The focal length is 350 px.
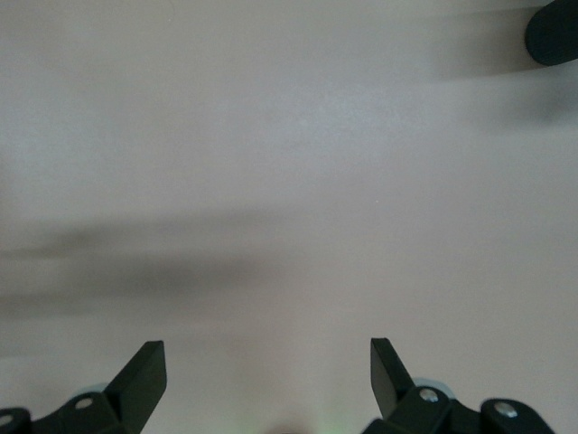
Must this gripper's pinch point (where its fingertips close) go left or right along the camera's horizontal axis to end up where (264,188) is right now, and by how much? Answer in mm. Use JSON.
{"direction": "left", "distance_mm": 36}

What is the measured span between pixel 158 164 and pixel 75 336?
1.195 ft

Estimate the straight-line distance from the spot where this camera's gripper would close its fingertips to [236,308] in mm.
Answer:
498

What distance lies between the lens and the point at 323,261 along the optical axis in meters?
0.629

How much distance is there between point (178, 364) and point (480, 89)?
72.9 cm

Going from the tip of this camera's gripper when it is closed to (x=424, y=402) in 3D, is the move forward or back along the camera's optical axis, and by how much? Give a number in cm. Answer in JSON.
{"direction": "back", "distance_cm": 6.3}

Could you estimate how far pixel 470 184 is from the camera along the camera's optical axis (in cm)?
60.8

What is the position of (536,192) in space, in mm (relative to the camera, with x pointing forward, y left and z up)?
(611, -432, 46)

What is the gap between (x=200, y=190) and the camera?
1.984 feet

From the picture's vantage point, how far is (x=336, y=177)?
60.4 cm

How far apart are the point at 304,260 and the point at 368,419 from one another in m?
0.350

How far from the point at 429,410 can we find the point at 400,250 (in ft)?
1.809

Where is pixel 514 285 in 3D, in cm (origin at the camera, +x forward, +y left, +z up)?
(64.0, -41.2, -12.3)

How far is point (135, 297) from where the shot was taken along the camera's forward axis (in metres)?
0.636

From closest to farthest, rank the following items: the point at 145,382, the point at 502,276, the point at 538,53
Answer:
1. the point at 145,382
2. the point at 538,53
3. the point at 502,276

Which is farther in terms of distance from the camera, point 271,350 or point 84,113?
point 271,350

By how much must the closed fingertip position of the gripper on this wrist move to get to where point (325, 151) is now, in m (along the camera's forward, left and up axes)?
(0.432, -0.069, 0.174)

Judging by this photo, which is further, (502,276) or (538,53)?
(502,276)

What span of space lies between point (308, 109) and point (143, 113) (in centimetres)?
27.7

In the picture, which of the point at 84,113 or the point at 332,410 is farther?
the point at 332,410

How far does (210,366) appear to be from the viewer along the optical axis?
0.661 metres

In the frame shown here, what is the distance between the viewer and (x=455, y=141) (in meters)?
0.595

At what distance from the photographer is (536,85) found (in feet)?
1.903

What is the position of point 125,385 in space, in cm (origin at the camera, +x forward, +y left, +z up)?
(11.9, 5.7, -5.7)

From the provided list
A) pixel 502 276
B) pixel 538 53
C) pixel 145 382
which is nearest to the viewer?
pixel 145 382

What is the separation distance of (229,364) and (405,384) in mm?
611

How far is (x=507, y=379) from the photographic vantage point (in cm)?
67.3
